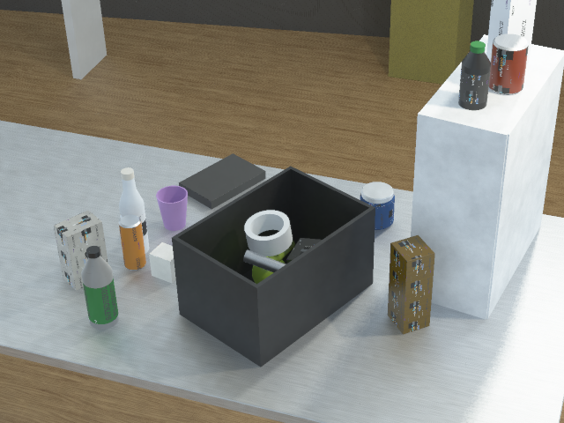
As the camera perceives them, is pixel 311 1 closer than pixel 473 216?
No

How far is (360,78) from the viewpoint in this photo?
530.2cm

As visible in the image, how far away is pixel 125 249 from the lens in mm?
2558

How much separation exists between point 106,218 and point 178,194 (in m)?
0.21

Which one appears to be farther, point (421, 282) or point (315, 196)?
point (315, 196)

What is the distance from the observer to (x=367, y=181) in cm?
456.2

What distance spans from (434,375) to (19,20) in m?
4.31

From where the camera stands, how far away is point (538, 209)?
2.62 metres

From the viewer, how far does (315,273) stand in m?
2.33

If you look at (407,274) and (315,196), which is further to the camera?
(315,196)

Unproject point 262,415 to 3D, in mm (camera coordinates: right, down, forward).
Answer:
(-41, 423, 2224)

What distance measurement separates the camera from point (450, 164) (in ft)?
7.35

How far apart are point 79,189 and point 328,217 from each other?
75.2cm

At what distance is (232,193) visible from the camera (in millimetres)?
2828

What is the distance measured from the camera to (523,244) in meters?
2.56

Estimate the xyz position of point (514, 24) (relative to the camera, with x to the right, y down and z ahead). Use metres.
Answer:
(0.498, -0.402, 2.301)

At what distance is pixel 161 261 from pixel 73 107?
2772mm
